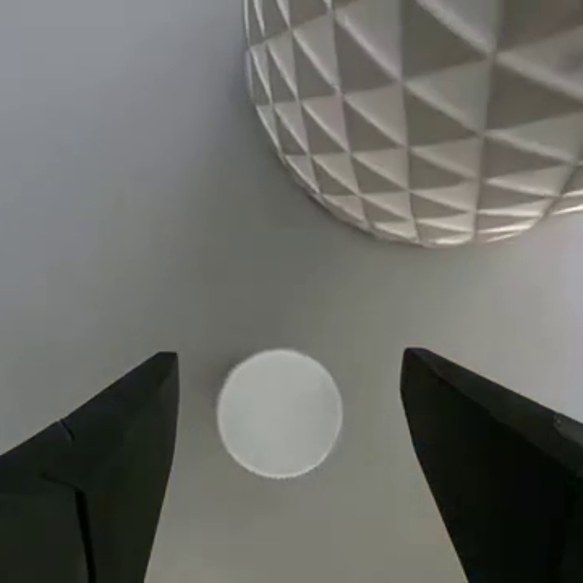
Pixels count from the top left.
What's the small bottle's width, in m? Return JSON.
Answer: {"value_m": 0.028}
Could you figure out which of the patterned plant pot and the small bottle is farther away? Return JSON.
Answer: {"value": "small bottle"}
